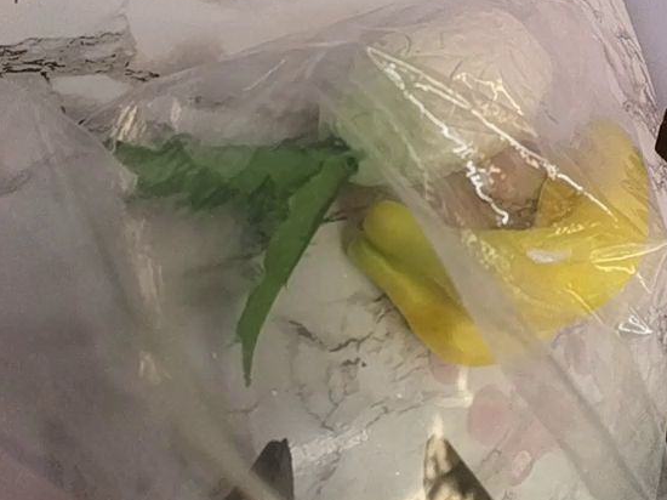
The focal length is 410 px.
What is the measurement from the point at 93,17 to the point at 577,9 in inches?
15.50

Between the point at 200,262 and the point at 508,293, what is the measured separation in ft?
0.319

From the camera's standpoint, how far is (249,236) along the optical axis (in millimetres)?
116

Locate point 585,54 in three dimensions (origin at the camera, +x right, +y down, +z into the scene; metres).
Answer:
(0.215, -0.169, 0.278)

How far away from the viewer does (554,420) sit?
0.646 ft

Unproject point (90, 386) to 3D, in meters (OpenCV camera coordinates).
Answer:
(-0.064, 0.036, 0.091)

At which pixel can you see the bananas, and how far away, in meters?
[541,273], 0.125 meters

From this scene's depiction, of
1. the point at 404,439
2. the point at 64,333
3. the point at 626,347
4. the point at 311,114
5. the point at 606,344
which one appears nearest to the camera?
the point at 64,333

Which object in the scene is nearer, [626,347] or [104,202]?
[104,202]

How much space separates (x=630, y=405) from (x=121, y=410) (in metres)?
0.358

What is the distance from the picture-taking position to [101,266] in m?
0.096

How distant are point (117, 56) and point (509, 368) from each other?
0.201 m

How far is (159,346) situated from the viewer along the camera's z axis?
0.102 metres

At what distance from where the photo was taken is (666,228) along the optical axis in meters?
0.368

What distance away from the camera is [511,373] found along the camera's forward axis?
0.580 feet

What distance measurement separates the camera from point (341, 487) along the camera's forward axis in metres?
0.126

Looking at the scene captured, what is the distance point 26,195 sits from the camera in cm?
8.6

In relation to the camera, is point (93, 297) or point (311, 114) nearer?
point (93, 297)
